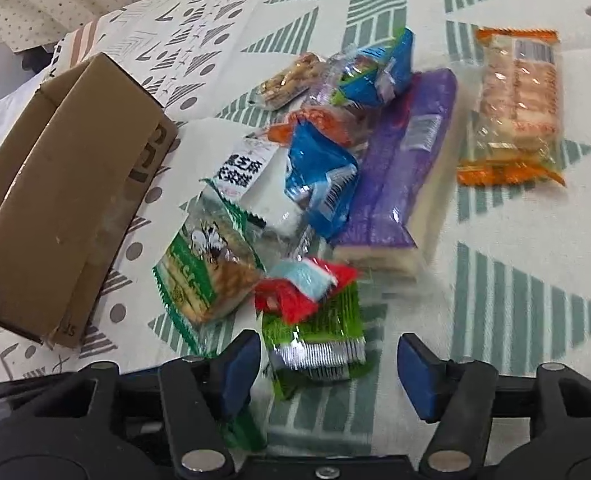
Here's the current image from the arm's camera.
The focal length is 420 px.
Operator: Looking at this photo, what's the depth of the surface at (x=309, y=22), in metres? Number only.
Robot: 0.324
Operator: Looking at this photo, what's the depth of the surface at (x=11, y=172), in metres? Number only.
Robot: 0.334
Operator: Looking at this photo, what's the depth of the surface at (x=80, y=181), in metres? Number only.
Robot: 0.258
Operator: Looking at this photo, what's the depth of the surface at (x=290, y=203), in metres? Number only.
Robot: 0.213
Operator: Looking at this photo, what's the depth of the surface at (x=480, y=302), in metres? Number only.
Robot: 0.158
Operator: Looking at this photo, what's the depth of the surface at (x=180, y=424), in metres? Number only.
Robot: 0.067
